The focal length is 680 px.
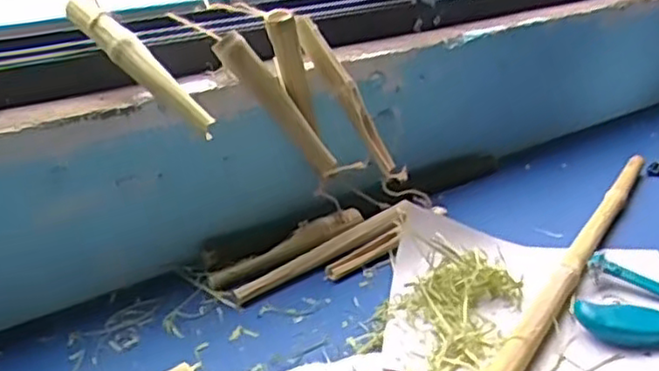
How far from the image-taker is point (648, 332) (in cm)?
60.1

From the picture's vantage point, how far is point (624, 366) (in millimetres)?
579

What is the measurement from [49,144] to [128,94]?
0.275 feet

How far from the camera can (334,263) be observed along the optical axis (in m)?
0.692

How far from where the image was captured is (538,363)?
57.5 cm

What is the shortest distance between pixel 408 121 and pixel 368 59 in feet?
0.342

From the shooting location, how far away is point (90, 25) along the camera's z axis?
24.26 inches

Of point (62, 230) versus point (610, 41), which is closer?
point (62, 230)

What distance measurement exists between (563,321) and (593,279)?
0.081 m

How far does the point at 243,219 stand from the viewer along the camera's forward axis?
0.702 m

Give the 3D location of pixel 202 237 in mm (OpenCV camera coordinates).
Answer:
(-131, 54, 702)

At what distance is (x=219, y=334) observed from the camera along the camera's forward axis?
610 mm

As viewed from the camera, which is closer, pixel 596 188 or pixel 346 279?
pixel 346 279

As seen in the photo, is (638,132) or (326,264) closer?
(326,264)

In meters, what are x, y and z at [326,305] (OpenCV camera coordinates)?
(-0.003, 0.114, 0.653)

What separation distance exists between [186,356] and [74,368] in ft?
0.298

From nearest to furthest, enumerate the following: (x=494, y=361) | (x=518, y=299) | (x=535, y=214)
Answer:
(x=494, y=361) < (x=518, y=299) < (x=535, y=214)

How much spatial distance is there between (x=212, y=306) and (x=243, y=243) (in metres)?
0.082

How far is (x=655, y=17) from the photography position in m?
0.999

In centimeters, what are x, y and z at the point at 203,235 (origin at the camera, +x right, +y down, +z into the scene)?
(-12.9, 5.1, 70.1)

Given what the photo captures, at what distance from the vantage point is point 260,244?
70.4cm

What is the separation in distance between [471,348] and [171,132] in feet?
1.099

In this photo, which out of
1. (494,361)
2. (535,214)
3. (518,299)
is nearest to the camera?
(494,361)
